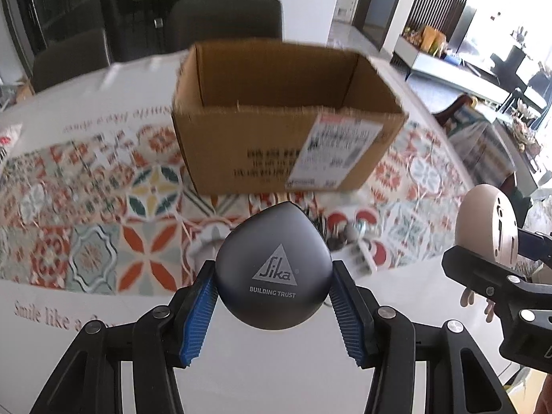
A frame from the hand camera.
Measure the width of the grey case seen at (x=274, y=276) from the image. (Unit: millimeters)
51

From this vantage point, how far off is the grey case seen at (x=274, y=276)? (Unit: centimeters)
9.7

